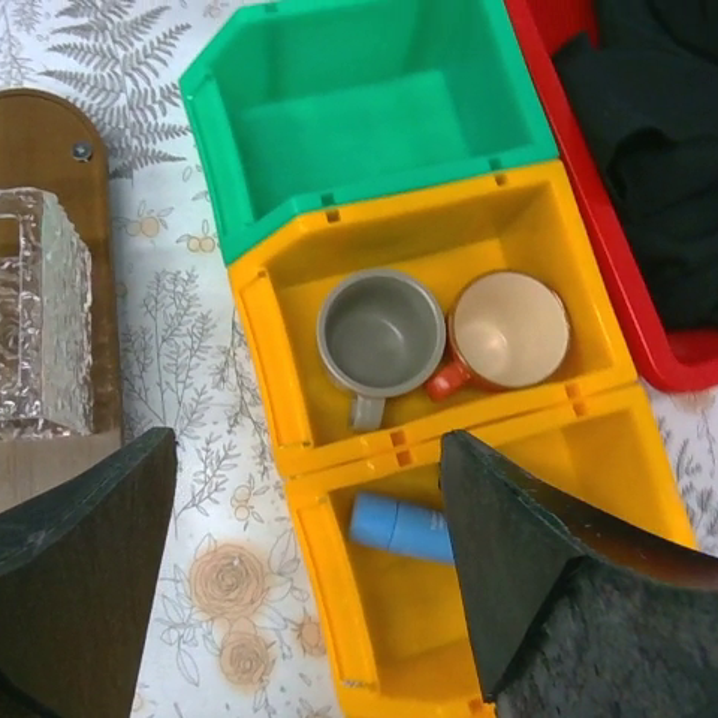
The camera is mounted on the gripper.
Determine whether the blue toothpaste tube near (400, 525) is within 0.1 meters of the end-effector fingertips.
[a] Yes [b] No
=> [b] No
